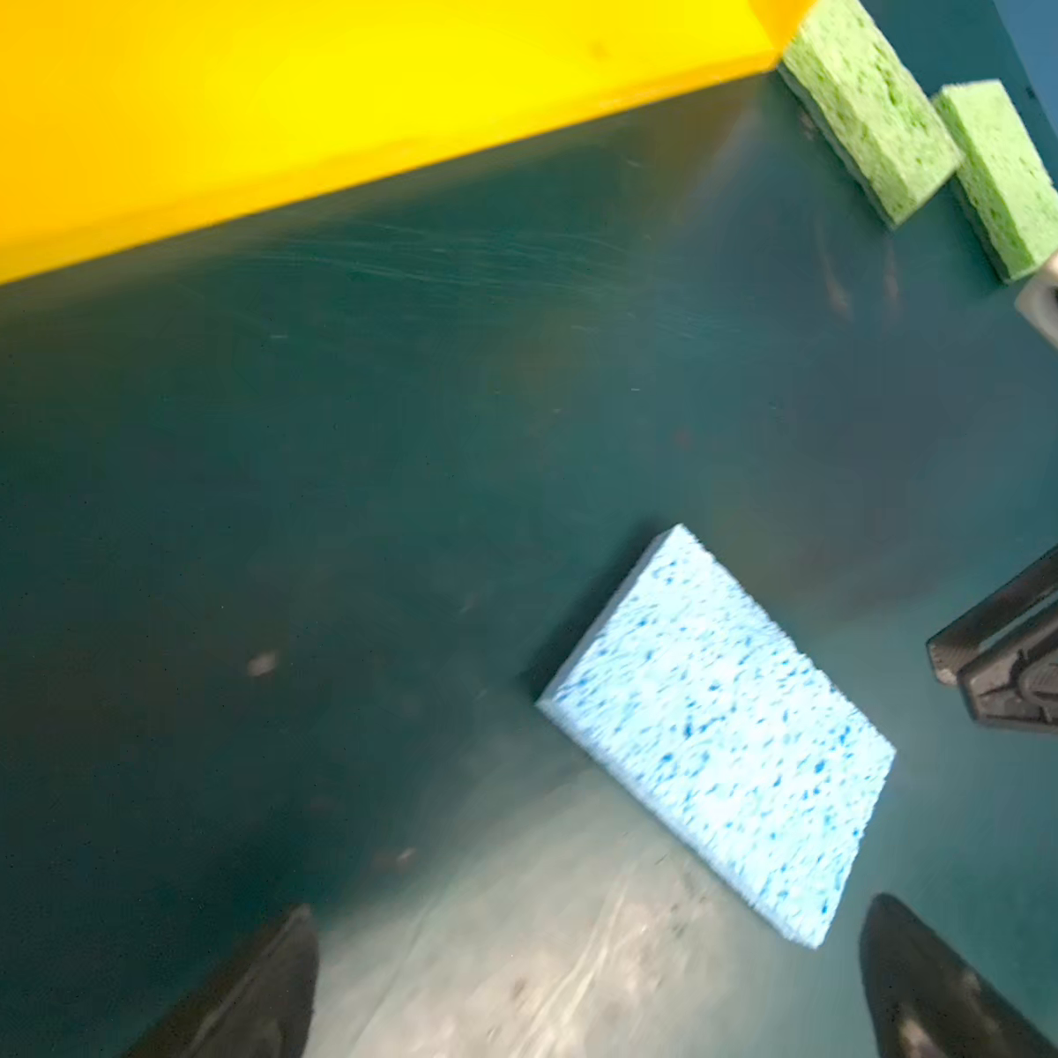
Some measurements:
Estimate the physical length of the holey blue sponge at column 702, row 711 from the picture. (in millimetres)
approx. 120 mm
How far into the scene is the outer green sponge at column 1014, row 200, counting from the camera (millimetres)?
approx. 351 mm
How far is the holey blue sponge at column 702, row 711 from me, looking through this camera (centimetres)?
approx. 19.5 cm
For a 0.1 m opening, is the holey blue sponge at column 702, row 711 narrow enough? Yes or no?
yes
